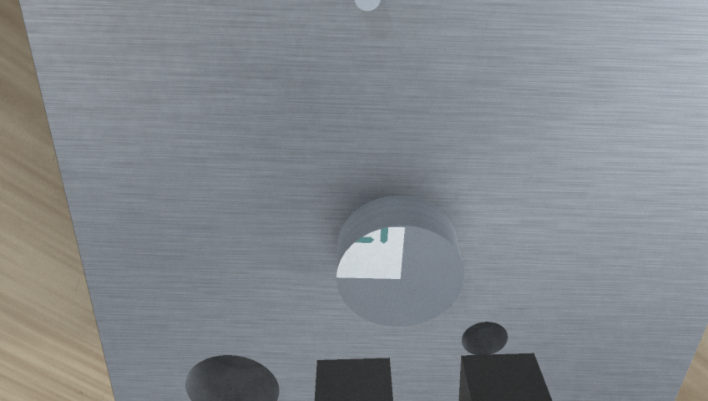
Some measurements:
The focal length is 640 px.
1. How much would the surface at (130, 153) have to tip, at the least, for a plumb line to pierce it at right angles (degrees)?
0°
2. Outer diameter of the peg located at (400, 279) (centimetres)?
3 centimeters
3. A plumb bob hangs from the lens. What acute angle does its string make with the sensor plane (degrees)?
58°
